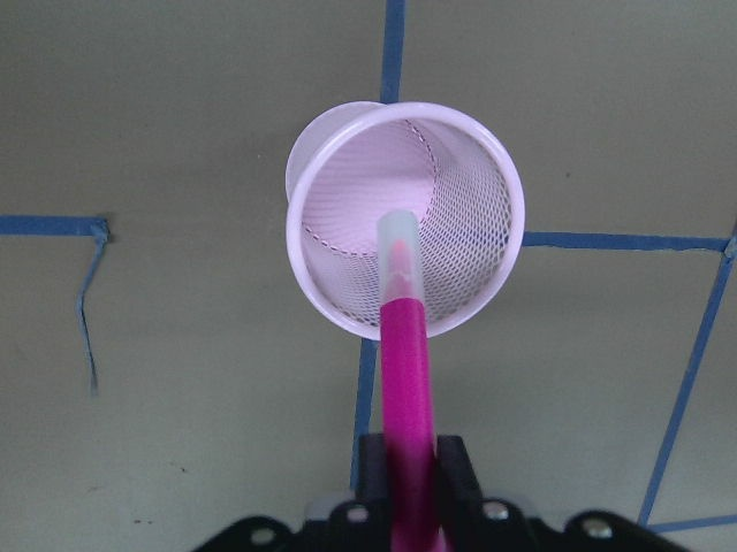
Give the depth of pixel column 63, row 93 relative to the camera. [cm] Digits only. 24.4
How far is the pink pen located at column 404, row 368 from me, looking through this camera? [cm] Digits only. 16.2
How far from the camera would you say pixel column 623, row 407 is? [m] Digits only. 0.382
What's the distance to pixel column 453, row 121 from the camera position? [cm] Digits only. 18.6
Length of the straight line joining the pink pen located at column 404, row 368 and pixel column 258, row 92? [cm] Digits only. 16.6
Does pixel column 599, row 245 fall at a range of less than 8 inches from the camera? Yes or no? No
